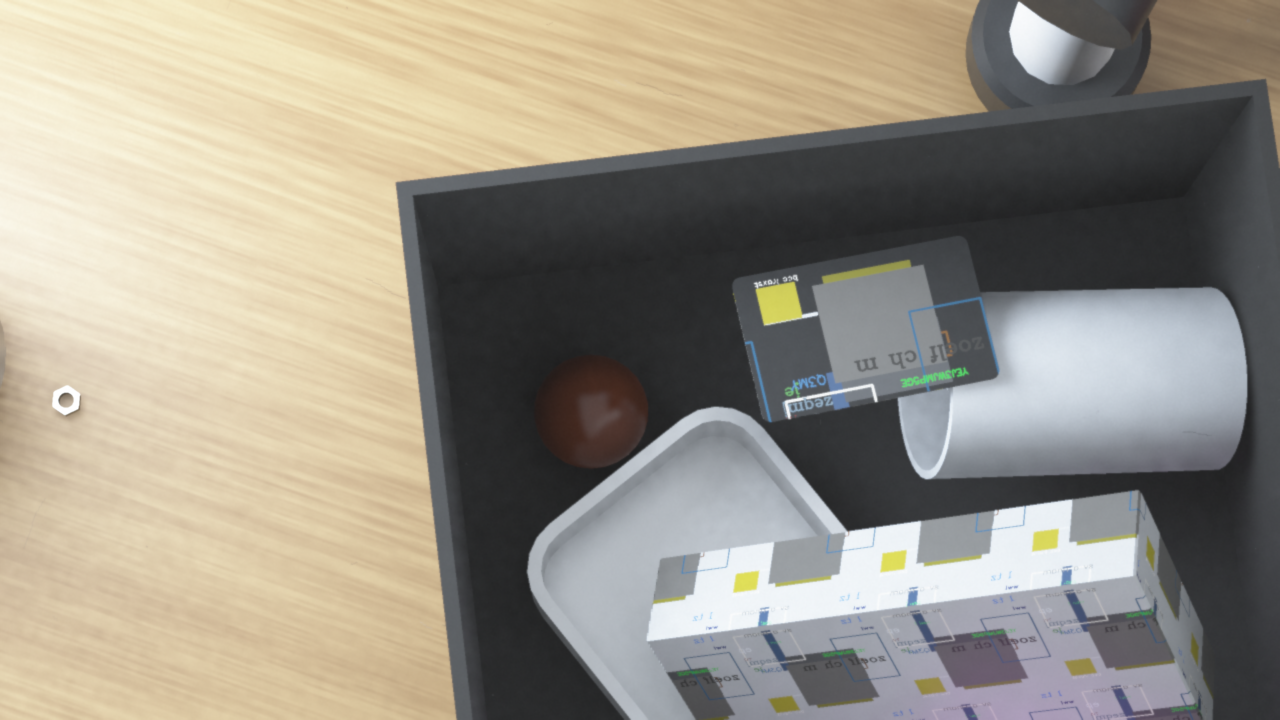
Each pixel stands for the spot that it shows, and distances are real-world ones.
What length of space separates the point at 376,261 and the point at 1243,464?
0.338 m

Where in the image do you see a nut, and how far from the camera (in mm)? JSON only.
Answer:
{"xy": [58, 397], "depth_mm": 1457}

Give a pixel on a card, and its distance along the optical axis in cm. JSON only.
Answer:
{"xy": [865, 329], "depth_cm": 134.8}

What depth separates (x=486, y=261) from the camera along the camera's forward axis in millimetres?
1430

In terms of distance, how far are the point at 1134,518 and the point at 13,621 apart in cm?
44.0

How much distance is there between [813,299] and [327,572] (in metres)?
0.230

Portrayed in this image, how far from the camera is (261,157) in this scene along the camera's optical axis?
1.477m

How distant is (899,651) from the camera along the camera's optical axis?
130.9 centimetres

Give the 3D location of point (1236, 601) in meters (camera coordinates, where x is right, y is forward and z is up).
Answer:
(0.226, 1.446, -0.091)

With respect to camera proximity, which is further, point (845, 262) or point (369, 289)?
point (369, 289)

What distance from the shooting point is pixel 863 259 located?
1.356 m

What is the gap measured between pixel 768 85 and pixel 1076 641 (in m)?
0.294

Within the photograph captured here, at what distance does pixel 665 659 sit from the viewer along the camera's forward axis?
1331mm

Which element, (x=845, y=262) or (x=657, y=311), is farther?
(x=657, y=311)

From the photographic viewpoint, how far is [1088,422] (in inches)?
53.59

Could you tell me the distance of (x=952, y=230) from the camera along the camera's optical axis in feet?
4.822

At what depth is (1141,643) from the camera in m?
1.287

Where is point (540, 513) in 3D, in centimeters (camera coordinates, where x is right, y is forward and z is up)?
(-3.8, 145.1, -5.8)
